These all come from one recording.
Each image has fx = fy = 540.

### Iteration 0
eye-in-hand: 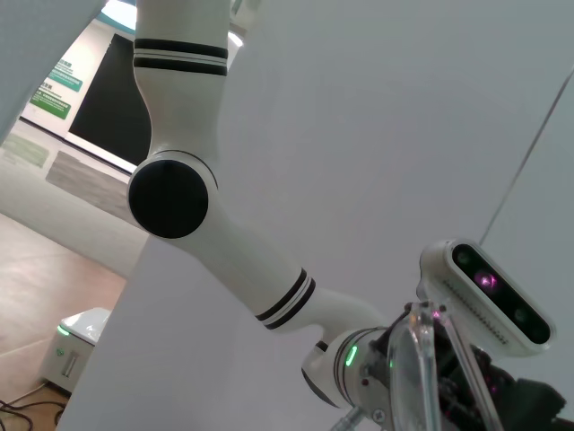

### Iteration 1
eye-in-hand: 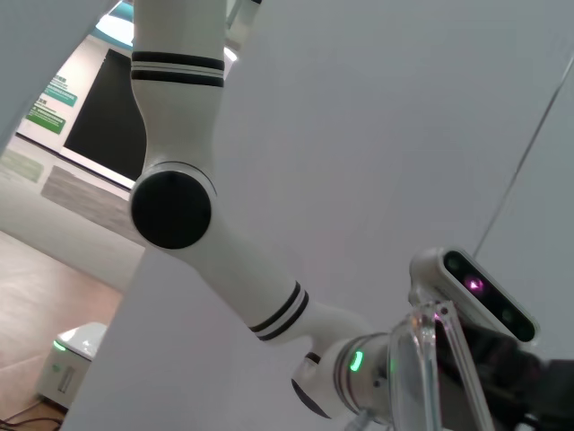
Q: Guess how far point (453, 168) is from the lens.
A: About 0.705 meters
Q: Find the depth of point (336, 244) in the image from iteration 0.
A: About 0.709 meters
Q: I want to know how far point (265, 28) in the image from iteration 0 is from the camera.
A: About 0.723 meters
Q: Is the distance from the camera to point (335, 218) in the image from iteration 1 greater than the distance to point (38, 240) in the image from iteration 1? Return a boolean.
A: False
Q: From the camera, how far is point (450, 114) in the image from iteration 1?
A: About 0.709 meters
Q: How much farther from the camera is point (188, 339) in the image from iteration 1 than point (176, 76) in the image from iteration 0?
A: 0.326 meters
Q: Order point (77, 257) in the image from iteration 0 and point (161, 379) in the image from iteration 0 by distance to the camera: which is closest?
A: Point (161, 379) in the image from iteration 0
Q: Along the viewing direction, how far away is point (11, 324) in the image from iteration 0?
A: About 1.811 meters
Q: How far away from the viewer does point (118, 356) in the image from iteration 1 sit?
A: About 0.719 meters
